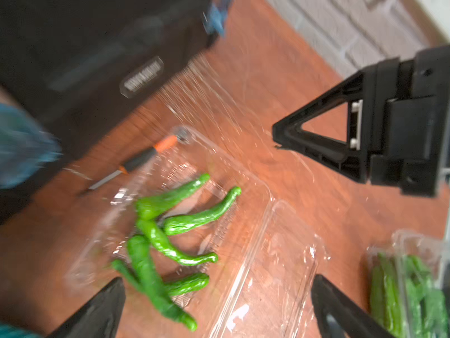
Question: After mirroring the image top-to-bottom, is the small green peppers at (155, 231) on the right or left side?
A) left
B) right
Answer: A) left

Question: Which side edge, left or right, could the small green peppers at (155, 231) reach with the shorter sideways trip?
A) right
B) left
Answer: B) left

